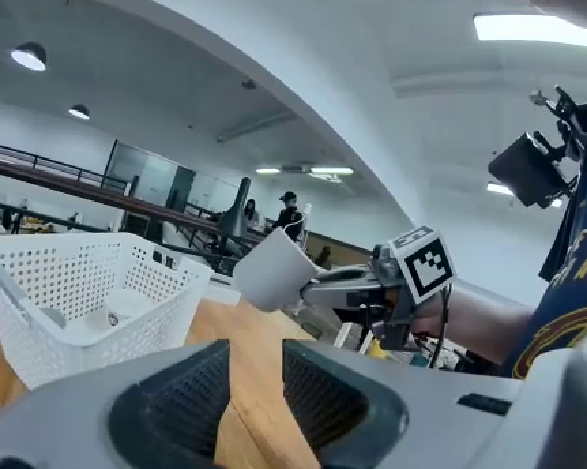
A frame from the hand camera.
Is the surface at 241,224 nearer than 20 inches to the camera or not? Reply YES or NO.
NO
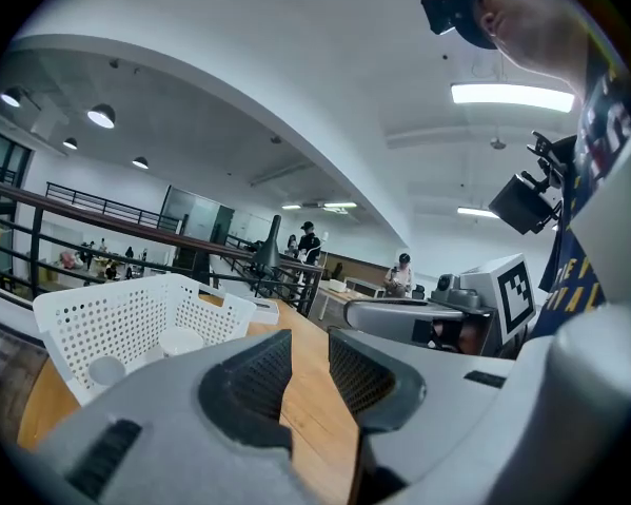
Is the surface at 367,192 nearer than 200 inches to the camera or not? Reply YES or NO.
YES
